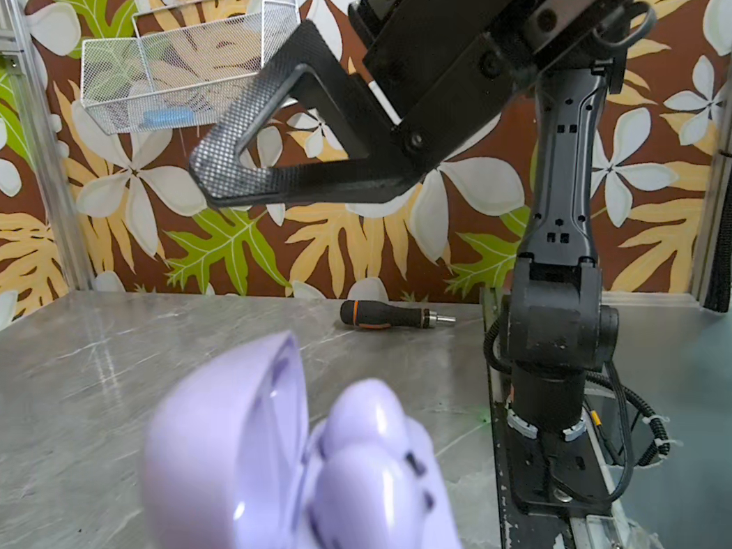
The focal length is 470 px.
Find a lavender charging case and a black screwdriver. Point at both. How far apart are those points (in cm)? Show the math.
Lavender charging case: at (230, 458), depth ≈ 5.3 cm
Black screwdriver: at (360, 313), depth ≈ 62.6 cm
Gap across the image ≈ 3.6 cm
Depth gap = 62.6 − 5.3 = 57.3 cm
Distance = √(gap across the image² + depth gap²) = √(3.6² + 57.3²) = 57.4 cm
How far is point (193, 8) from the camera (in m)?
0.678
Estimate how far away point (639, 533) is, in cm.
33.7
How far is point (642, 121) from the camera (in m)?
0.599
